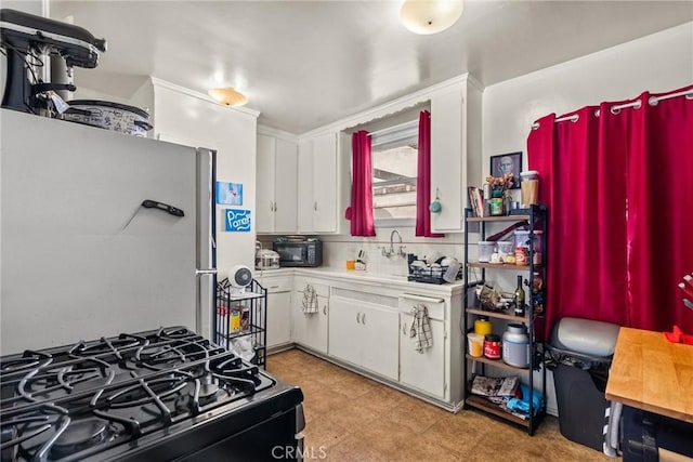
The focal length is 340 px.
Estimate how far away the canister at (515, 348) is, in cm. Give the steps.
Opposite edges: (515, 323), (515, 367)
Physical span ~ 29.3 cm
Apparent span = 367 - 323 = 44 px
Distance = focal length * physical span / apparent span = 340 * 29.3 / 44 = 226.4 cm
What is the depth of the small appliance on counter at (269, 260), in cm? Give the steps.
Opposite edges: (255, 259), (279, 259)
Physical span ~ 26.2 cm
Apparent span = 279 - 255 = 24 px
Distance = focal length * physical span / apparent span = 340 * 26.2 / 24 = 371.2 cm
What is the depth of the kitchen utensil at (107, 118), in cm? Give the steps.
Opposite edges: (68, 106), (152, 125)
Physical span ~ 29.7 cm
Apparent span = sqrt((152 - 68)**2 + (125 - 106)**2) = 86 px
Distance = focal length * physical span / apparent span = 340 * 29.7 / 86 = 117.4 cm
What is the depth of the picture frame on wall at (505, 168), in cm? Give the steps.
Opposite edges: (512, 152), (512, 188)
Physical span ~ 28.5 cm
Apparent span = 188 - 152 = 36 px
Distance = focal length * physical span / apparent span = 340 * 28.5 / 36 = 269.2 cm
